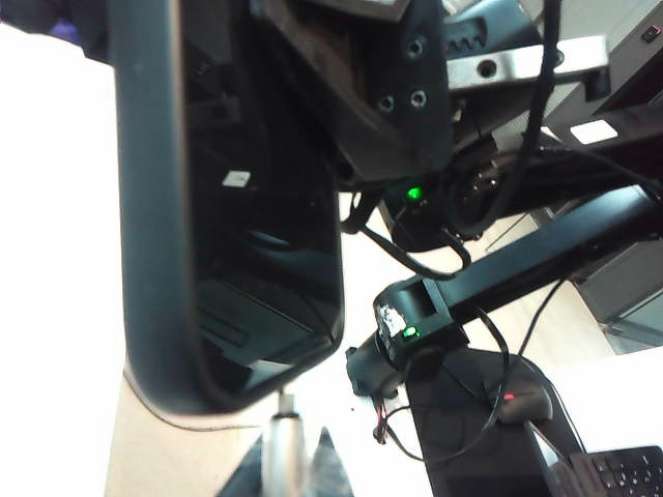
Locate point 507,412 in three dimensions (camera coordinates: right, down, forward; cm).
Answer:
(20.4, 19.9, 57.7)

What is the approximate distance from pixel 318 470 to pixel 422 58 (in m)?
0.12

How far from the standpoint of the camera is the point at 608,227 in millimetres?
398

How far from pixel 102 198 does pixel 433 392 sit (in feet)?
1.39

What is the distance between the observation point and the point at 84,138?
527mm

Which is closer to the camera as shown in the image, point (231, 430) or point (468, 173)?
point (468, 173)

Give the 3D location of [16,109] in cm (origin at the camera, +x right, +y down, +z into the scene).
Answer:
(-34.6, -15.0, 50.2)

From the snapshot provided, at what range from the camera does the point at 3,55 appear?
544 millimetres

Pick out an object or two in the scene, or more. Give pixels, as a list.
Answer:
- slim glossy black phone (260, 229)

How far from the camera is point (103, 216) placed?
0.47 meters

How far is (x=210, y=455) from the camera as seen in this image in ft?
3.65

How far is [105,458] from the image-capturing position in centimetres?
33.3

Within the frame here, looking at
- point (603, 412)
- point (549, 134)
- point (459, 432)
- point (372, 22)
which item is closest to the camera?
point (372, 22)

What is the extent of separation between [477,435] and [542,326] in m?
2.00

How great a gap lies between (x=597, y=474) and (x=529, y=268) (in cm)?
34.2

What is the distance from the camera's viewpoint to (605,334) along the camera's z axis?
8.963ft

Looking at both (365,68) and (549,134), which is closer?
(365,68)

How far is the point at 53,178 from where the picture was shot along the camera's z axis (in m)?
0.47
